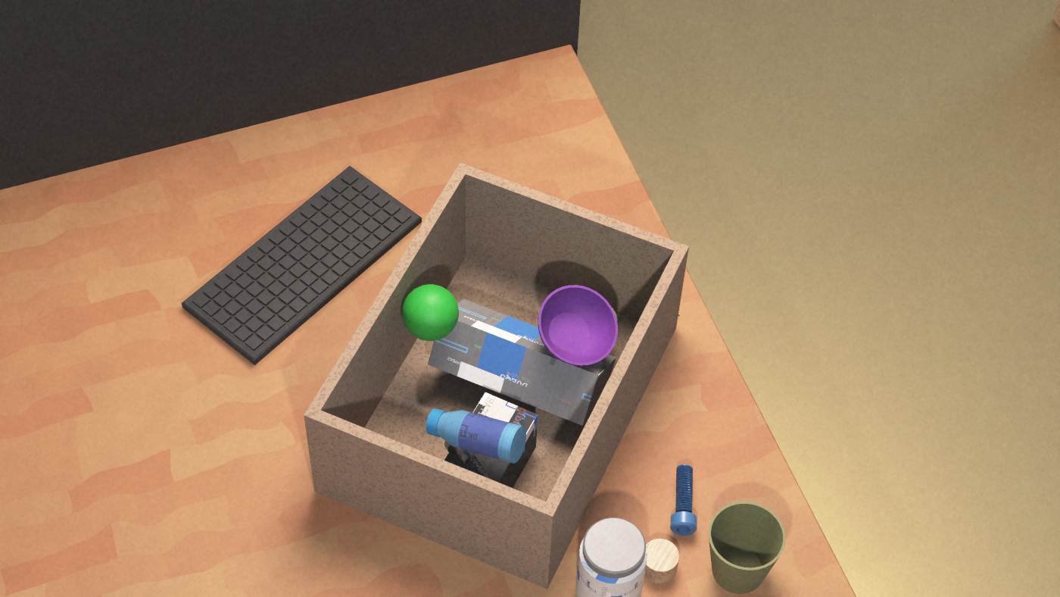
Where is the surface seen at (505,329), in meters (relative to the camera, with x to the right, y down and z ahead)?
(-0.030, 0.037, 2.207)

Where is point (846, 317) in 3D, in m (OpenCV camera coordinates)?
(0.538, 0.033, 3.135)

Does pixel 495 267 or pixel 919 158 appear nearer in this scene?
pixel 495 267

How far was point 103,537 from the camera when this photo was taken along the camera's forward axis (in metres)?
2.125

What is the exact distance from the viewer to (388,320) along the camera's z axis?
7.057 ft

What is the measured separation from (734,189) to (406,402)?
3.990ft

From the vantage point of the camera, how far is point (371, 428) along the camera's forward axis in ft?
7.271

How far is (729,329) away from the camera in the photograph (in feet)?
10.218

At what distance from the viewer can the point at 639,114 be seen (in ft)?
11.127

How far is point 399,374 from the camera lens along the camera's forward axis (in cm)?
226.2

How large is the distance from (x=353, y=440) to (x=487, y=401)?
0.198m

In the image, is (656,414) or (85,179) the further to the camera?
(85,179)

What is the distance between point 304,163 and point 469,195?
0.303m

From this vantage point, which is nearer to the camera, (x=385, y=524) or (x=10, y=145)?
(x=385, y=524)

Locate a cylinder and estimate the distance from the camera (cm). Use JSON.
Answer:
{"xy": [661, 561], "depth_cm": 209.3}

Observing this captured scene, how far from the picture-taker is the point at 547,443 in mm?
2210

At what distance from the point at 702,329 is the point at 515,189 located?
12.00 inches

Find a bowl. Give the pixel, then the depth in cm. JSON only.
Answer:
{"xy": [578, 325], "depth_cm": 219.4}

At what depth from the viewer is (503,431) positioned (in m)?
2.033
